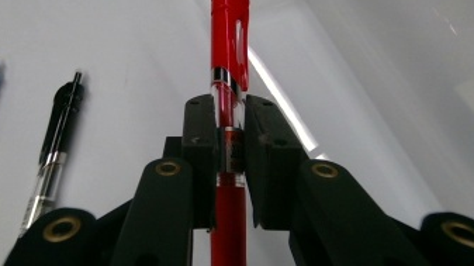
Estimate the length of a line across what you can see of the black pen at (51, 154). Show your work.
True size ≈ 1.3 cm
Edge pixels: (41, 152), (65, 158)
Size in pixels = √((65 - 41)² + (158 - 152)²) = 25 px
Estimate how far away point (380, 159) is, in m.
0.172
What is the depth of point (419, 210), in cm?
16.0
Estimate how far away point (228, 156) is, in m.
0.090
